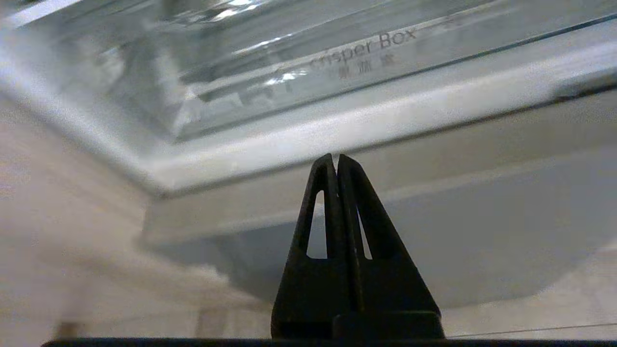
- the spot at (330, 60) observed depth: 282mm
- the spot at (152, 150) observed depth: 333mm
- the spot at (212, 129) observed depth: 327mm
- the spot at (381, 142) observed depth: 317mm
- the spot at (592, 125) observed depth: 261mm
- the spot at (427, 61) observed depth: 282mm
